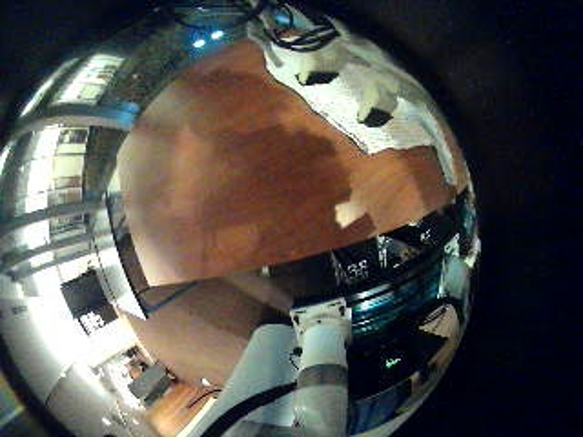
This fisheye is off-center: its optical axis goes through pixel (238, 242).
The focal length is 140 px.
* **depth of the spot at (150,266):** 16.4 inches
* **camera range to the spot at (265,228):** 8.8 inches
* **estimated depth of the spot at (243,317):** 48.1 inches
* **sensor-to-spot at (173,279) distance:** 14.4 inches
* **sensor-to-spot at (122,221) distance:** 48.2 inches
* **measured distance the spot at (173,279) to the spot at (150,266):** 5.0 inches
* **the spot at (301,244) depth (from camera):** 8.0 inches
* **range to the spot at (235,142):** 8.3 inches
